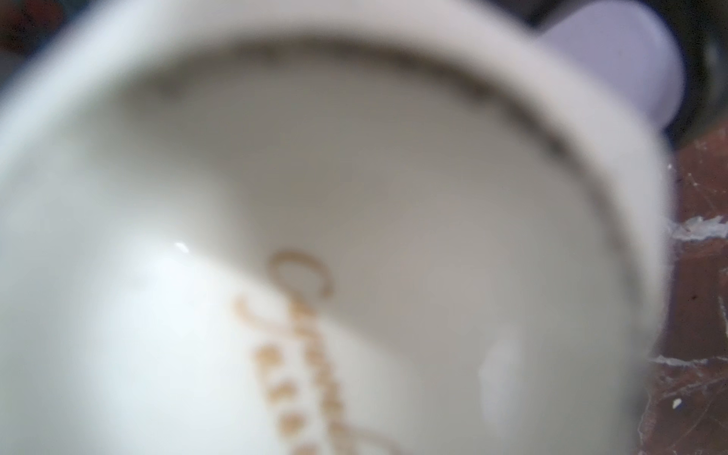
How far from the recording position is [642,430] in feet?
0.57

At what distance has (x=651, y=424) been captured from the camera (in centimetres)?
17.5

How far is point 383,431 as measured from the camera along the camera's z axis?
63 millimetres

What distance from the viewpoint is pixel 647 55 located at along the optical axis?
0.12 meters

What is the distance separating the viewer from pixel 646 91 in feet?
0.40

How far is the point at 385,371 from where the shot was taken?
4.83 inches

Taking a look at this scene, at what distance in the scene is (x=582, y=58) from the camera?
0.12 m

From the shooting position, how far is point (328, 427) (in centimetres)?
6.5

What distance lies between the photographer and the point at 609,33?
0.380ft
